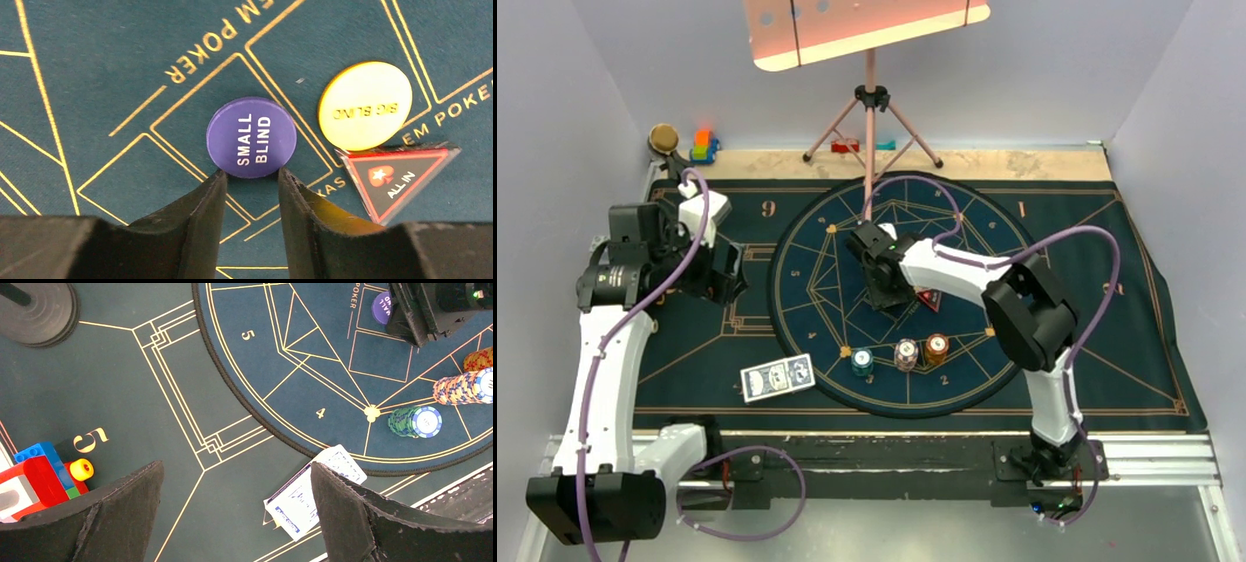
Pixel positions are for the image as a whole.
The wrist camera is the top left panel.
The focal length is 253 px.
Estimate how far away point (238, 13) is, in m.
0.107
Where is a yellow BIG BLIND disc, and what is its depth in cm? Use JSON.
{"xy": [364, 106], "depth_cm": 12.9}
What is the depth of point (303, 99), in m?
0.128
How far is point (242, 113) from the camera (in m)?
0.122
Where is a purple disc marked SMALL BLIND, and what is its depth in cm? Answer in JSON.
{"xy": [251, 138], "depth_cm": 12.8}
